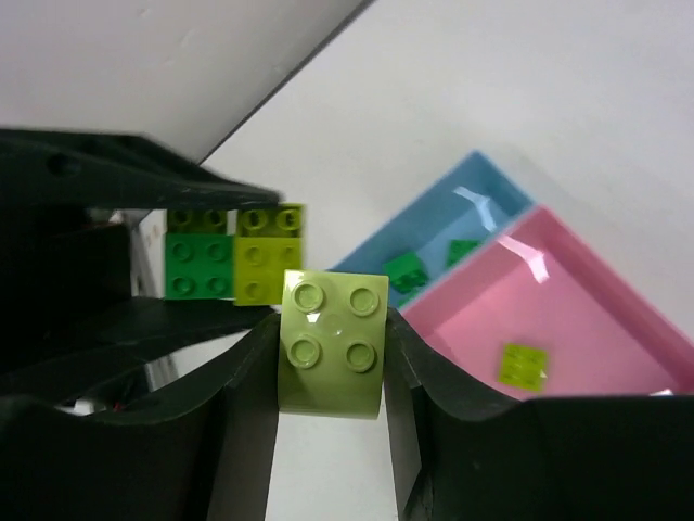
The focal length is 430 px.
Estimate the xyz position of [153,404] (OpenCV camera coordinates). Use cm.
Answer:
(-3.3, 2.3, 7.1)

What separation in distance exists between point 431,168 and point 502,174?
4.99 inches

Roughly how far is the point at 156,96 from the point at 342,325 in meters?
0.64

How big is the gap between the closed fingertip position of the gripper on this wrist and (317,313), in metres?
0.02

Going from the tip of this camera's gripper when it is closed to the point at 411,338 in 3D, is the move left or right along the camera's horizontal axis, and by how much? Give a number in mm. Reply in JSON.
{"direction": "right", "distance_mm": 22}

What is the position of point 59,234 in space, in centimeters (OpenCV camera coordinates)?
(-11.9, -1.2, 17.4)

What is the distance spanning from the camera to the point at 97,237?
7.62 inches

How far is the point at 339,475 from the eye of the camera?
384 millimetres

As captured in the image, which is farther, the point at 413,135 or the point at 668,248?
the point at 413,135

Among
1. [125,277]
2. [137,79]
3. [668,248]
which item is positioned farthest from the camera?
[137,79]

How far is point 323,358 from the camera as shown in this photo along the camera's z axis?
123 millimetres

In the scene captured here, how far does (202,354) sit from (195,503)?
0.48 meters

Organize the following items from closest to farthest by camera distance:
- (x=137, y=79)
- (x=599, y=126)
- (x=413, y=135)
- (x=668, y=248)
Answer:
1. (x=668, y=248)
2. (x=599, y=126)
3. (x=413, y=135)
4. (x=137, y=79)

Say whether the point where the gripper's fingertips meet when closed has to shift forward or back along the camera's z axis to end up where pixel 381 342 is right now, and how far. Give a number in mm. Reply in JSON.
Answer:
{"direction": "back", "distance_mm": 25}

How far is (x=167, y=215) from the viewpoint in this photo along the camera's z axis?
0.21m

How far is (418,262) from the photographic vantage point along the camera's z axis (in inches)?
15.35

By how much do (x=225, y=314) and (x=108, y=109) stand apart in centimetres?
56.1

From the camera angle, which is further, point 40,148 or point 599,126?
point 599,126

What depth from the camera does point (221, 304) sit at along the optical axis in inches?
8.16

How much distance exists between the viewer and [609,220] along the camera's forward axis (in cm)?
34.7

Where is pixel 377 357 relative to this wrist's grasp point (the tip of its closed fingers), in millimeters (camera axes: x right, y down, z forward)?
(13, 8, -26)

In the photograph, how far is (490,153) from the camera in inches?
16.58

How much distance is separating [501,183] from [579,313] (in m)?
0.12

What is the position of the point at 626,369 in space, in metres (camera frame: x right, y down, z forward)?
(0.199, 0.076, 0.305)

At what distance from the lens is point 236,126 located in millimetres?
728

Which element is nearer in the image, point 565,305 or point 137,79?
point 565,305

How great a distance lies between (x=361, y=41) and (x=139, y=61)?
0.31 m
